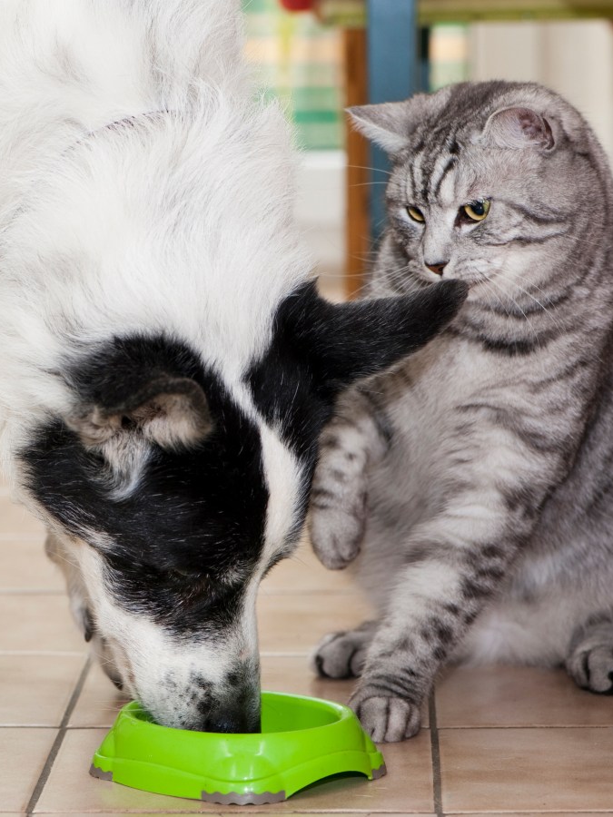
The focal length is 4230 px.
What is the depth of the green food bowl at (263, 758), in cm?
229.2
